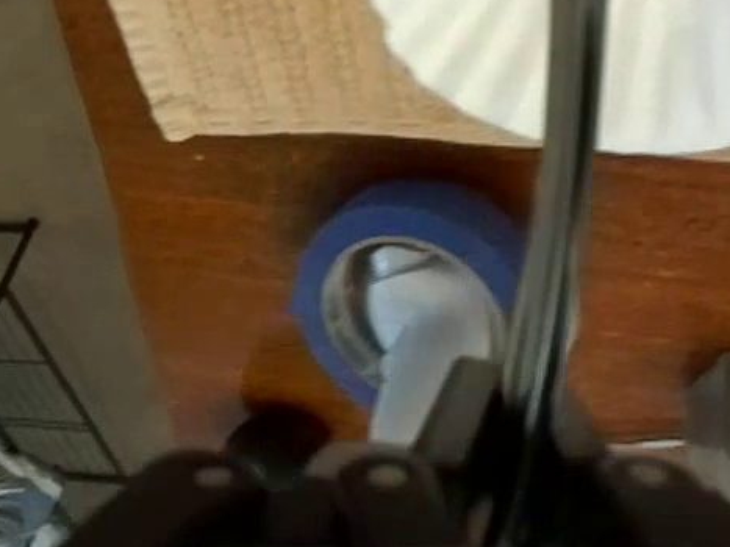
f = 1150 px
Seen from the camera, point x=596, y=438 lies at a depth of 0.142 m.
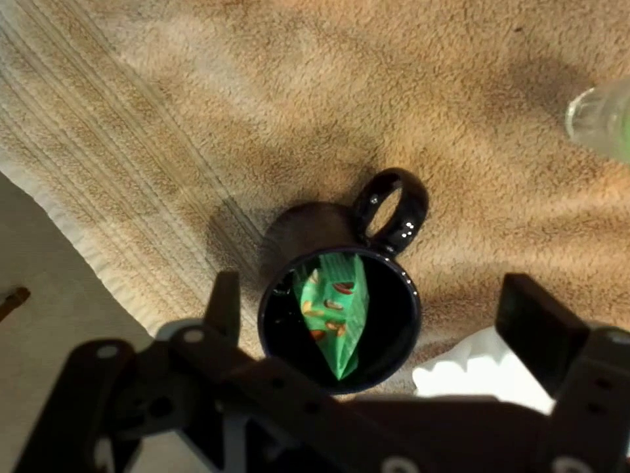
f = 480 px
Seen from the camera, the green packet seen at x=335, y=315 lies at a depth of 0.268 m.
